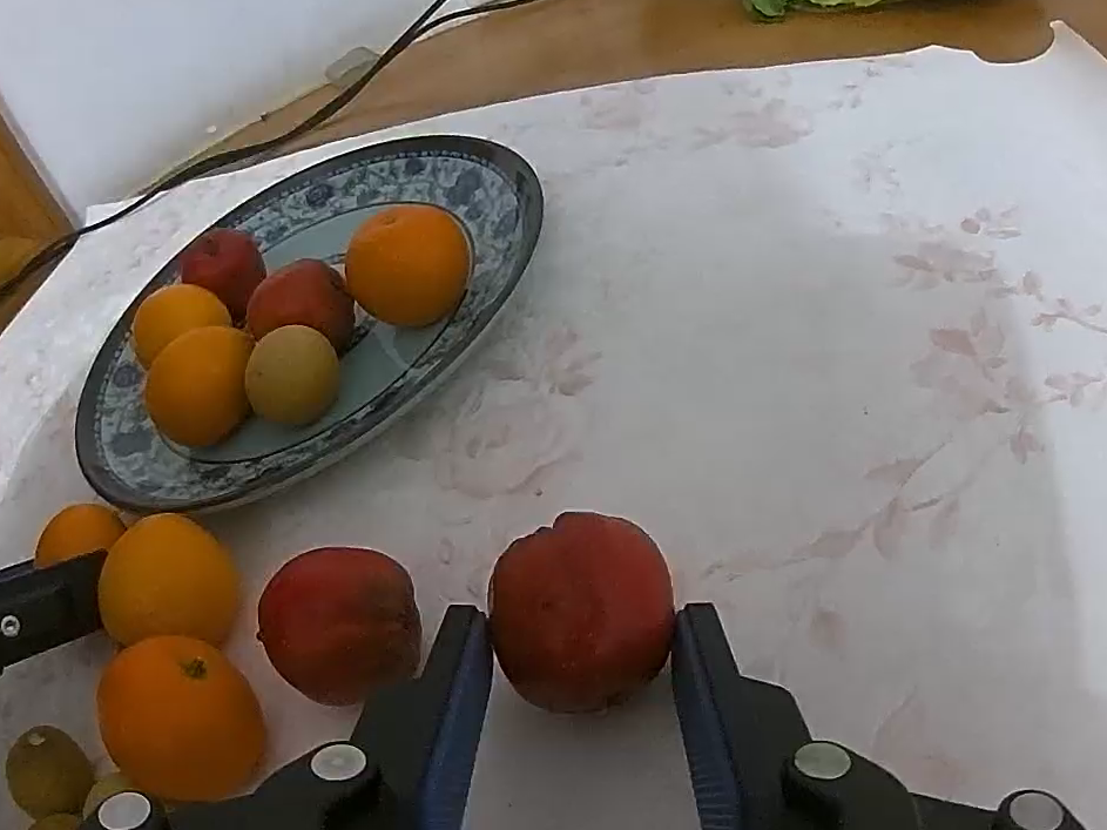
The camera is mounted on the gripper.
[request] Wider than 6 centimetres? I mean the red fruit at (580, 596). Return a boolean.
[reply] false
[request] What distance separates the plate at (481, 183) from the camera?
[reply] Close to 23.8 centimetres.
[request] What depth would a depth sensor at the camera report for the orange at (410, 257)?
[reply] Approximately 18.4 centimetres.
[request] What's the distance to the red fruit at (580, 596) from the camera position?
[reply] Depth: 11.0 centimetres.
